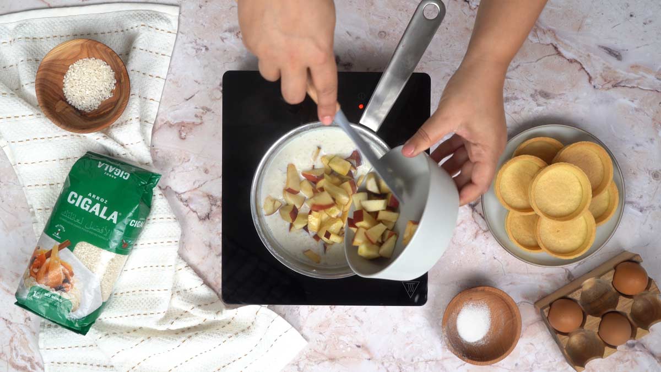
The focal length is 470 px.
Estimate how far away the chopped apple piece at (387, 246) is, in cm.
81.5
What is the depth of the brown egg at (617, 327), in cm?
99.9
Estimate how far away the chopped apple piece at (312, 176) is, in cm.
96.7
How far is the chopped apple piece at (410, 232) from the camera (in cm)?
74.3
